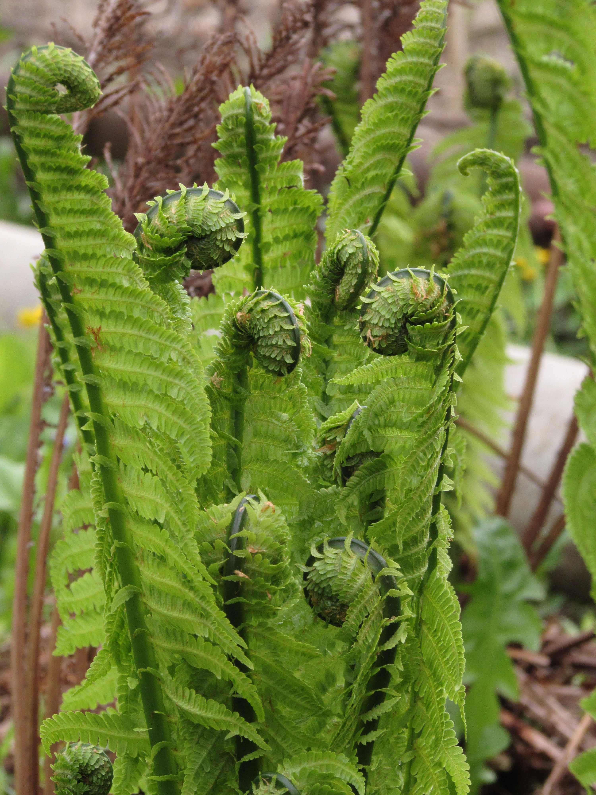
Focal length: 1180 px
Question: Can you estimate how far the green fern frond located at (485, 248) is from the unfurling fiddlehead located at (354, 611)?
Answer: They're about 136 millimetres apart.

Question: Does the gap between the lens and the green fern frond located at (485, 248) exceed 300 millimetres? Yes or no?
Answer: Yes.

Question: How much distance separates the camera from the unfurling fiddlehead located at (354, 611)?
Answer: Approximately 337 millimetres.

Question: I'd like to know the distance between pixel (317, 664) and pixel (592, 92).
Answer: Somewhere around 200 millimetres.

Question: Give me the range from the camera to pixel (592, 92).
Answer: 375 millimetres.

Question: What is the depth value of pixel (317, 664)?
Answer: I'd say 363 millimetres.

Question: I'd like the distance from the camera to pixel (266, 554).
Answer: 340 millimetres.

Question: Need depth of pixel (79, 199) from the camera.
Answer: 341 millimetres, roughly.

